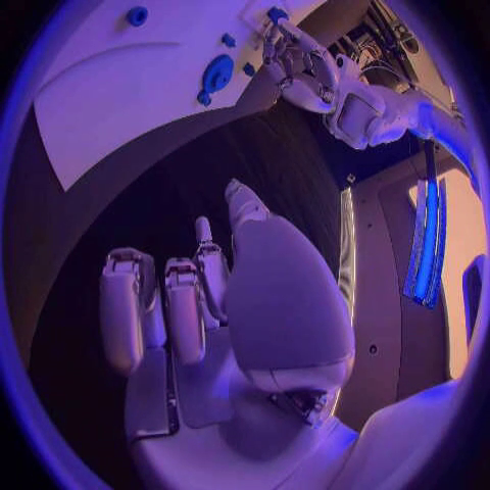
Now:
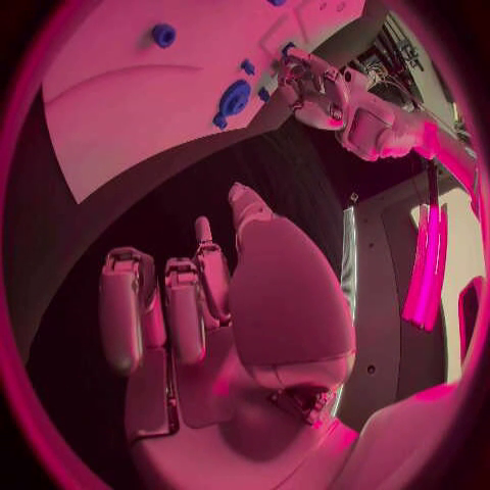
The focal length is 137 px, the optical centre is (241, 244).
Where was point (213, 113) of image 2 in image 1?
[197, 91]
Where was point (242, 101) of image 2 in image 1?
[225, 76]
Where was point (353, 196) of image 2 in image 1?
[350, 177]
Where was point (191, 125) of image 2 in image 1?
[174, 103]
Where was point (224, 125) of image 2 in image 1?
[208, 102]
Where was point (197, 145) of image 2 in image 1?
[183, 126]
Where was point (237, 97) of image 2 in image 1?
[220, 73]
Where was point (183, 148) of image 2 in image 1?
[168, 129]
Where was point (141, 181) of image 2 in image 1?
[128, 165]
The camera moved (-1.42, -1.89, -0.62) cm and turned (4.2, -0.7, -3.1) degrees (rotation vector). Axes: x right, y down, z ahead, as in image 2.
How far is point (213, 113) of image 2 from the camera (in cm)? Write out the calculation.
Match in image 1: (197, 91)
Lens distortion: too large to triangulate
Depth ≈ 18.9 cm
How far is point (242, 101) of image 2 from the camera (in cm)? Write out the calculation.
Match in image 1: (225, 76)
Lens distortion: too large to triangulate
Depth ≈ 18.0 cm
